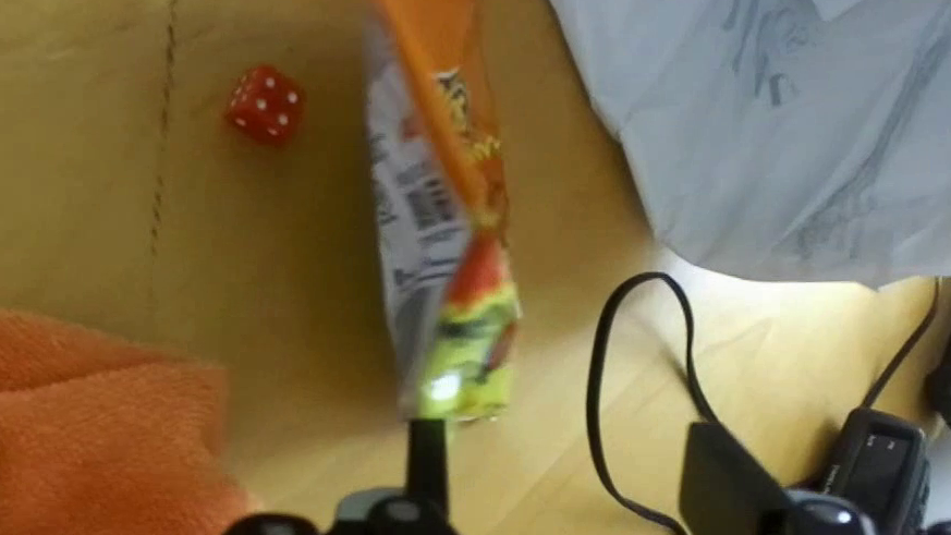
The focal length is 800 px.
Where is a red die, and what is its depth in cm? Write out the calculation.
Location: (267, 104)
Edges: (249, 138), (284, 75)
Size in pixels = √((284 − 249)² + (138 − 75)²) = 72 px
Real size ≈ 2.0 cm
Distance from the camera = focal length × real size / size in pixels = 800 × 2.0 / 72 = 22.2 cm
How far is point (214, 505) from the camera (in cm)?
17.8
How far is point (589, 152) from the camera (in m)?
0.31
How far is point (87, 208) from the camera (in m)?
0.20
